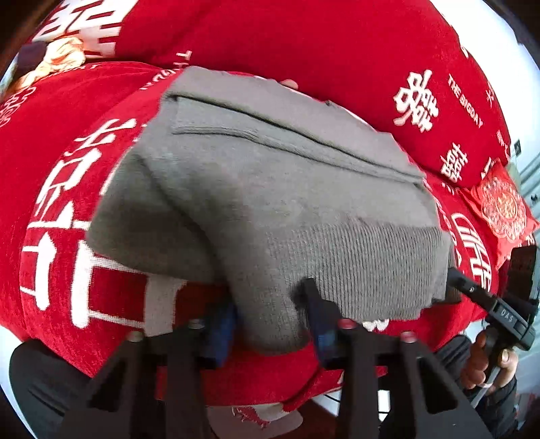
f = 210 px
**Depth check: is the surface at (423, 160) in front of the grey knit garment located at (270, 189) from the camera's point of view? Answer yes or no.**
no

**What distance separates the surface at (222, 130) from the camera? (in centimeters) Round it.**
17 cm

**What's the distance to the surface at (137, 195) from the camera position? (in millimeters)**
113 mm

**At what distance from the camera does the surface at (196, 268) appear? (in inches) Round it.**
5 in

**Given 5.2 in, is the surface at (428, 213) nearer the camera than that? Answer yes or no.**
no

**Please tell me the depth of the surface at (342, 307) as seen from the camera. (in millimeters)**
124 mm

